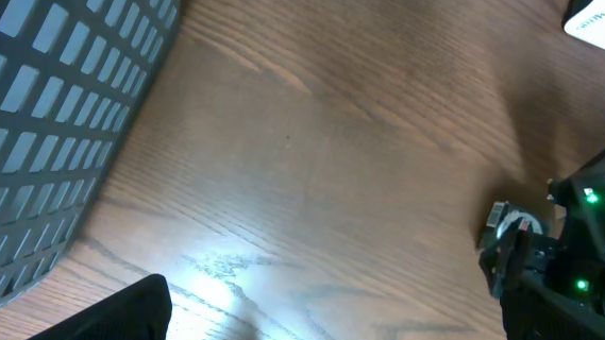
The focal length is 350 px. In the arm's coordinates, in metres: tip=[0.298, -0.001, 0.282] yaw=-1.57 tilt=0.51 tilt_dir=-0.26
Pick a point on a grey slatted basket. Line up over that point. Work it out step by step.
Grey slatted basket: pixel (83, 35)
Spot straight below the gripper: (294, 213)
Offset right in the image ≈ -0.138 m
Offset up in the image ≈ 0.122 m
Image right, in the arm's axes = (cos(yaw), sin(yaw)) = (cos(-1.57), sin(-1.57)) = (0.001, -1.000)
Image up, in the arm's axes = (-sin(yaw), cos(yaw)) = (1.000, 0.001)
Move = offset right × image right + offset up × image up = -0.138 × (0.001, -1.000) + 0.122 × (1.000, 0.001) = (0.122, 0.138) m
Target = tip + move = (0.298, -0.001) + (0.122, 0.138) = (0.420, 0.137) m
Distance to move = √(0.122² + 0.138²) = 0.184 m
Lined up to begin with (within 0.02 m)? 0.184 ≥ 0.02, so no
